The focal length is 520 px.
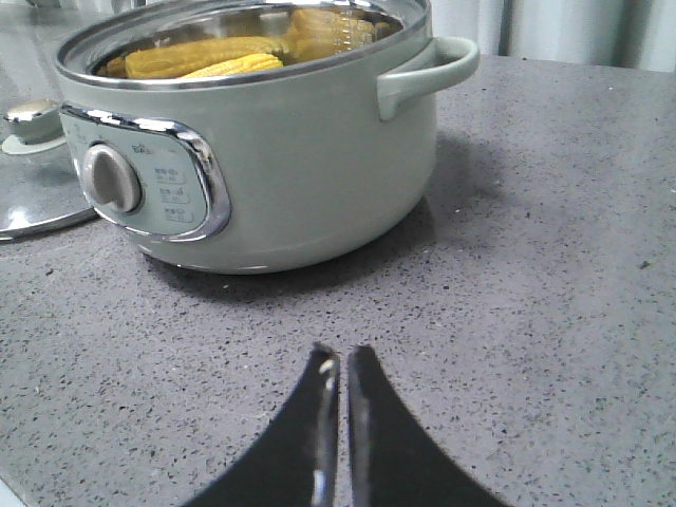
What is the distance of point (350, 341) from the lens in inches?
11.13

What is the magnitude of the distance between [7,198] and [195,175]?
0.281 metres

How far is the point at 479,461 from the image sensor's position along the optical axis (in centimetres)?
22.1

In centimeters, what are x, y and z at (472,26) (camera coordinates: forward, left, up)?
(62.8, -15.7, 26.0)

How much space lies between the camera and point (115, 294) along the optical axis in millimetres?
334

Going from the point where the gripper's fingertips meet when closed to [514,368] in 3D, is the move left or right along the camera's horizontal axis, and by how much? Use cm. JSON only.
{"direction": "right", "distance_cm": 8.5}

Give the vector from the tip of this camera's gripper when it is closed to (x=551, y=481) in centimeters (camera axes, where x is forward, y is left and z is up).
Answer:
(9.5, -8.5, -6.5)

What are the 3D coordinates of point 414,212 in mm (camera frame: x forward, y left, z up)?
(380, -53, 22)

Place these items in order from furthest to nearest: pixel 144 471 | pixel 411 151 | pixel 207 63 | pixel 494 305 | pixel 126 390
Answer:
pixel 207 63 > pixel 411 151 > pixel 494 305 > pixel 126 390 > pixel 144 471

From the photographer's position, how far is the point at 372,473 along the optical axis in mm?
68

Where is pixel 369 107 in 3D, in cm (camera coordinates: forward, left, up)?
(27.4, -1.4, 7.2)

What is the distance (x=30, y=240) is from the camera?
39.6cm

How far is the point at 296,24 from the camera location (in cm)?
43.5

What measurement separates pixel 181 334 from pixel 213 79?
145 mm

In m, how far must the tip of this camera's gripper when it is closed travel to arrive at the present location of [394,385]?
0.147

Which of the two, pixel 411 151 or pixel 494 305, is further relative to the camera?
pixel 411 151

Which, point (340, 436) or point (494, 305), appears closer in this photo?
point (340, 436)

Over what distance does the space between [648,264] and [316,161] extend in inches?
8.20

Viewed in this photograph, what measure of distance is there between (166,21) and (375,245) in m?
0.242

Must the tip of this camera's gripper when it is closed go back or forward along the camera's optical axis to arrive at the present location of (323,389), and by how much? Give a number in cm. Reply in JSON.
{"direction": "back", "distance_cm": 2.5}

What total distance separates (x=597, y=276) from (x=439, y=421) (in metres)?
0.142

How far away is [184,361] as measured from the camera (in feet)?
0.926

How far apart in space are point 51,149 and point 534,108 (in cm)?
45.1

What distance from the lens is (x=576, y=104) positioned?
51.0 cm

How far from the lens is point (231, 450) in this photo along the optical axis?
9.33 inches

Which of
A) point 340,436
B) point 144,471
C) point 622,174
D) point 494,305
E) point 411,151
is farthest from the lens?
point 622,174

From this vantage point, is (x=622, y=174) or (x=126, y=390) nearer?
(x=126, y=390)
